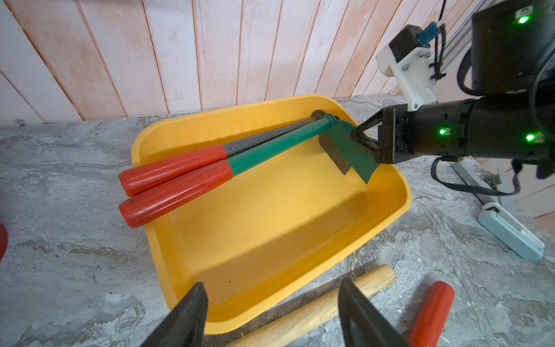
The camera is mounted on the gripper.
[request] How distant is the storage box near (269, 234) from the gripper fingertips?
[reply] roughly 0.188 meters
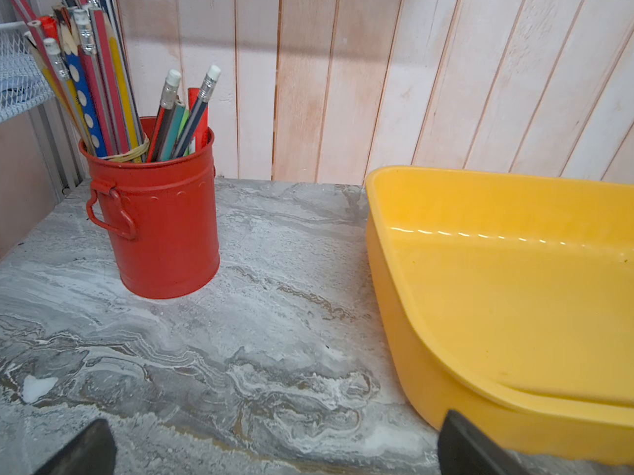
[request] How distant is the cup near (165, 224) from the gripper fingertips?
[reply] roughly 0.175 meters
